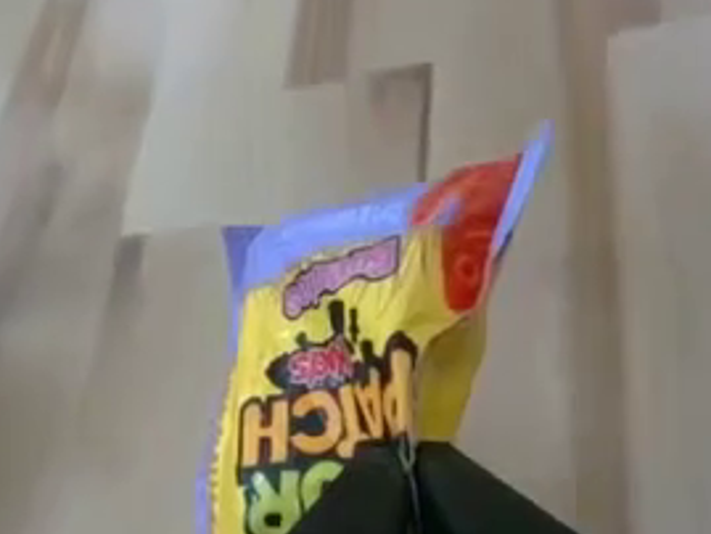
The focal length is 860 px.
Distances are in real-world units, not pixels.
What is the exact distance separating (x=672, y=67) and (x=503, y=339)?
7.9 centimetres

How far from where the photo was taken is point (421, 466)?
95 millimetres

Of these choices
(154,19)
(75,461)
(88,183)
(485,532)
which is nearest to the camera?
(485,532)

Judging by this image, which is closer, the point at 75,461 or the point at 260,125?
the point at 75,461

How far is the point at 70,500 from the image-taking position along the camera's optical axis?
20.0cm

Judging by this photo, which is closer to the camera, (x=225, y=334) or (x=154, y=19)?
(x=225, y=334)

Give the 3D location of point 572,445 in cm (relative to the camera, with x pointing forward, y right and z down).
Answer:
(16.9, 4.3, 3.6)

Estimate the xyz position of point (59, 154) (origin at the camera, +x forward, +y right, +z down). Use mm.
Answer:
(265, -92, -34)

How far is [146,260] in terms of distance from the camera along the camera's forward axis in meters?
0.230

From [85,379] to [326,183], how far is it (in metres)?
0.080

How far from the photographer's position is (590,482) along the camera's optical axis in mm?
165

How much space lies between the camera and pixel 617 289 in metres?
0.183

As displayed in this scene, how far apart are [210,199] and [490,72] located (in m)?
0.081

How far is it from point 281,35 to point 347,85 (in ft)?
0.110

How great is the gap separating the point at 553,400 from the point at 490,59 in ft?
0.316

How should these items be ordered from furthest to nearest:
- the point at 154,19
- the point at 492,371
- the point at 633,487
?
1. the point at 154,19
2. the point at 492,371
3. the point at 633,487

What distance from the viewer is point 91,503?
197 millimetres

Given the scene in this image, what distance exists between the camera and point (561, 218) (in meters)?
0.196

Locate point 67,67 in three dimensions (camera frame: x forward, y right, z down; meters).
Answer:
(0.285, -0.095, -0.066)

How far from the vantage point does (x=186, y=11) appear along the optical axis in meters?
0.278

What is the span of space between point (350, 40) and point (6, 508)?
155mm

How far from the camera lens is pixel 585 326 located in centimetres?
18.1
